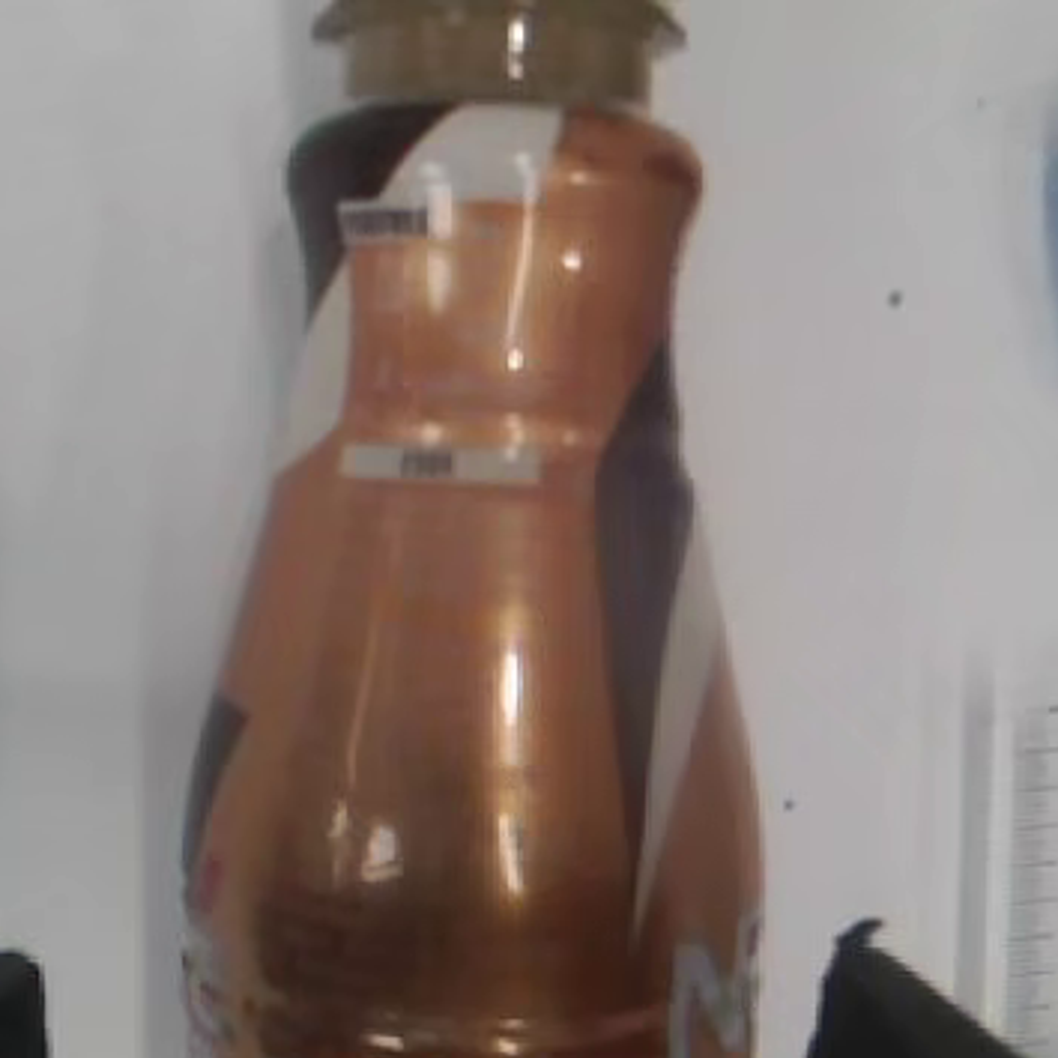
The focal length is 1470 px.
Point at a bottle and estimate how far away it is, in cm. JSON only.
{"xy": [473, 853], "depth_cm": 11.7}
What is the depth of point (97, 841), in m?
0.164
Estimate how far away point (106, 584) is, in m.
0.158
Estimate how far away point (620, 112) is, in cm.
12.1
